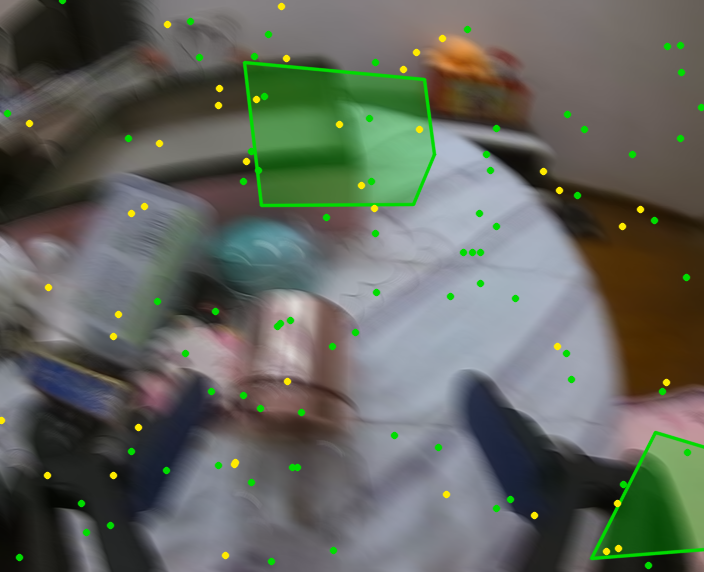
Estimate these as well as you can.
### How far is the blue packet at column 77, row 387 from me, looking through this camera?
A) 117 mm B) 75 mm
A

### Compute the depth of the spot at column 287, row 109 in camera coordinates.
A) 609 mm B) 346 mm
B

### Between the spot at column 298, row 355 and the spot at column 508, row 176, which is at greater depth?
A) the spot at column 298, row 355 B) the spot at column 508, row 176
B

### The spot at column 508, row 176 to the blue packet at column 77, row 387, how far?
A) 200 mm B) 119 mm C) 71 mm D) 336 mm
D

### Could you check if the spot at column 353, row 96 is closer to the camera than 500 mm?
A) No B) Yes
A

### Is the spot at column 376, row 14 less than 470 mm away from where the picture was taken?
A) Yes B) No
B

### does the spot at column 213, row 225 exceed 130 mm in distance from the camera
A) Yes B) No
A

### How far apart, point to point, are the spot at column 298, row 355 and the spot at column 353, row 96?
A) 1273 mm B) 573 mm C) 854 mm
A

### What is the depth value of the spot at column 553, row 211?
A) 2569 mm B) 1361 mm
B

